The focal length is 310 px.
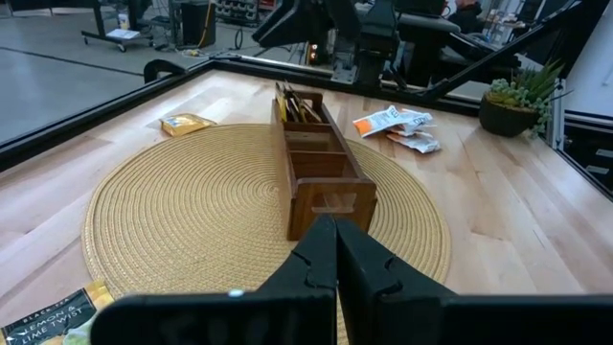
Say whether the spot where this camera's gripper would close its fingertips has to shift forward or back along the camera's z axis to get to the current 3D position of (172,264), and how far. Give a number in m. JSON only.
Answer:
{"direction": "forward", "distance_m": 0.137}

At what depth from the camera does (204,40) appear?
11.704 feet

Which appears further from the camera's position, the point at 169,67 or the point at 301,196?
the point at 169,67

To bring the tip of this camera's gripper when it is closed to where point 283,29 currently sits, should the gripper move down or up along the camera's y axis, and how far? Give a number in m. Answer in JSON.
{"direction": "up", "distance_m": 0.192}

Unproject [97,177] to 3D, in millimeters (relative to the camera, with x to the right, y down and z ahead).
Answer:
(-230, 3, 333)

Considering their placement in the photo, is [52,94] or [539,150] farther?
[52,94]

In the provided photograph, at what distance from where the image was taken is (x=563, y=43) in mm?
643

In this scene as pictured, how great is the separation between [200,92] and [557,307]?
63.2 cm

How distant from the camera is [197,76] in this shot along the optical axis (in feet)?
2.23

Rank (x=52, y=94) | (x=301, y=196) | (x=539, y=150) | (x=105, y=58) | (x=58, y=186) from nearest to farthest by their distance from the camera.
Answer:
(x=301, y=196) < (x=58, y=186) < (x=539, y=150) < (x=52, y=94) < (x=105, y=58)

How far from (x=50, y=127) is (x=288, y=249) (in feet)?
1.12

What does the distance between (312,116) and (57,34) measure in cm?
503.0

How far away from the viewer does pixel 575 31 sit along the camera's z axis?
626mm

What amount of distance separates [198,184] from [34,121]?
2403 mm

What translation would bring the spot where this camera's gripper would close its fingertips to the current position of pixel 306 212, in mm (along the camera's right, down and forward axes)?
(-13, 12, 155)

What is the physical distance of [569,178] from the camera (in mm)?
477

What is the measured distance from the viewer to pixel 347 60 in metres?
0.73

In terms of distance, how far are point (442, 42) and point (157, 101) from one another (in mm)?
688

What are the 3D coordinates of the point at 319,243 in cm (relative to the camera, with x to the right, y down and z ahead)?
(0.3, 1.8, 8.1)

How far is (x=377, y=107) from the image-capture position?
25.70 inches

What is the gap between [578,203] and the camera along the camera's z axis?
418 millimetres

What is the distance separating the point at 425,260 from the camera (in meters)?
0.29

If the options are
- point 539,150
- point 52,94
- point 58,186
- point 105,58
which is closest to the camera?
point 58,186

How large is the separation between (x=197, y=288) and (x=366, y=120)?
0.41 m

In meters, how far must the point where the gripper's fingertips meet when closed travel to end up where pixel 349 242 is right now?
0.03

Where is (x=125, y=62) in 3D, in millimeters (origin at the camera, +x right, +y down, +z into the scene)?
(-1956, -1200, 3277)

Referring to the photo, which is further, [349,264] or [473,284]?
[473,284]
